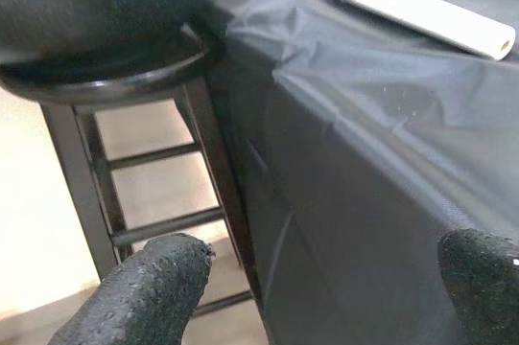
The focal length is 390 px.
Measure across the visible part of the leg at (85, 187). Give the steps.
True span: about 3.3 cm
Endpoints: (70, 192), (95, 184)
Span in pixels = sqrt((95 - 70)^2 + (192 - 184)^2) = 26 px
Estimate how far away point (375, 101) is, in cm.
24.5
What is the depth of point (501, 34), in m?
0.233
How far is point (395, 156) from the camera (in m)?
0.203
